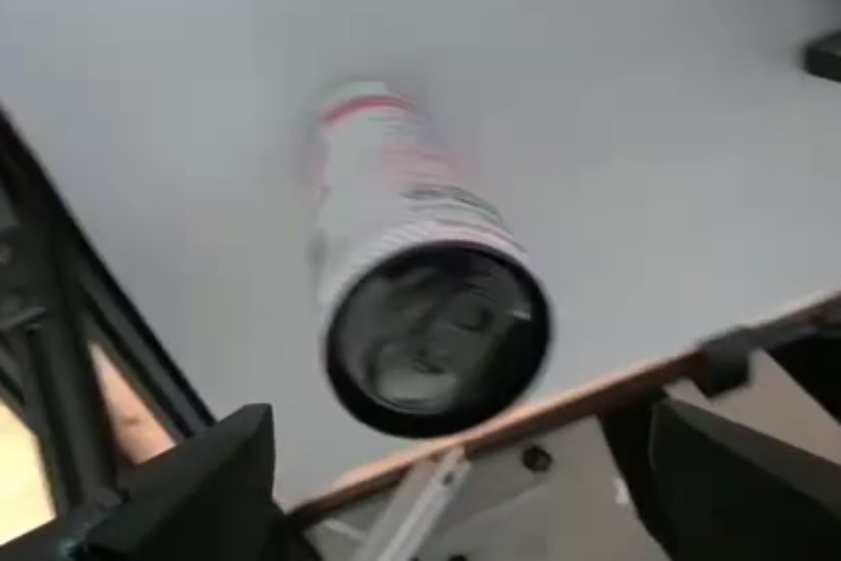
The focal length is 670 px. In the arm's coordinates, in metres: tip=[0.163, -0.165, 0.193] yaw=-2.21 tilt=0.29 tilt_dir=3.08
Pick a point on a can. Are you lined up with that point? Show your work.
Can: pixel (434, 312)
Spot straight below the gripper: (401, 294)
Error right in the image ≈ 0.008 m
Error up in the image ≈ -0.005 m
Image right, in the arm's axes = (cos(yaw), sin(yaw)) = (cos(-2.21), sin(-2.21)) = (-0.597, -0.803)
Image up, in the arm's axes = (-sin(yaw), cos(yaw)) = (0.803, -0.597)
Move = error right × image right + error up × image up = 0.008 × (-0.597, -0.803) + (-0.005) × (0.803, -0.597) = (-0.009, -0.003) m
Target = tip + move = (0.163, -0.165) + (-0.009, -0.003) = (0.154, -0.168) m
Length of the move = √((-0.009)² + (-0.003)²) = 0.009 m
Lined up (within 0.02 m)? 0.009 < 0.02, so yes
